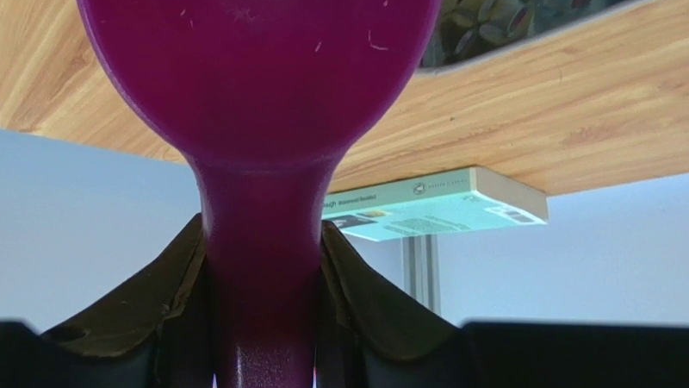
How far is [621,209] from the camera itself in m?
0.529

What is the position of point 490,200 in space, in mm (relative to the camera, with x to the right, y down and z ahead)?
(116, 4, 471)

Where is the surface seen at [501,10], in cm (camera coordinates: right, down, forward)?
(4.4, -5.2, 16.2)

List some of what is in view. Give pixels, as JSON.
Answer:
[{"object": "purple scoop", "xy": [255, 12]}]

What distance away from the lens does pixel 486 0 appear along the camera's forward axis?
16.5 cm

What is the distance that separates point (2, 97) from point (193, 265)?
29.0 cm

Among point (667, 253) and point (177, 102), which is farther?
point (667, 253)

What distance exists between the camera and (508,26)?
6.33 inches

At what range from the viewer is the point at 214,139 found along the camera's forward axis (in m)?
0.090

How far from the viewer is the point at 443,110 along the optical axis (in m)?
0.343

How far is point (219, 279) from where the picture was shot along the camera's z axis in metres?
0.105

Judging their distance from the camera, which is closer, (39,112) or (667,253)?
(39,112)

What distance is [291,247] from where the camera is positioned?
0.343 ft

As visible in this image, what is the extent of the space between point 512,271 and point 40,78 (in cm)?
48.6

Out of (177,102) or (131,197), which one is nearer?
(177,102)

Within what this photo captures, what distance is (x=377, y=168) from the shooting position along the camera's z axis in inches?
18.26

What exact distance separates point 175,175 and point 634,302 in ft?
1.376

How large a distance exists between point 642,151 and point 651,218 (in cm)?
11.5
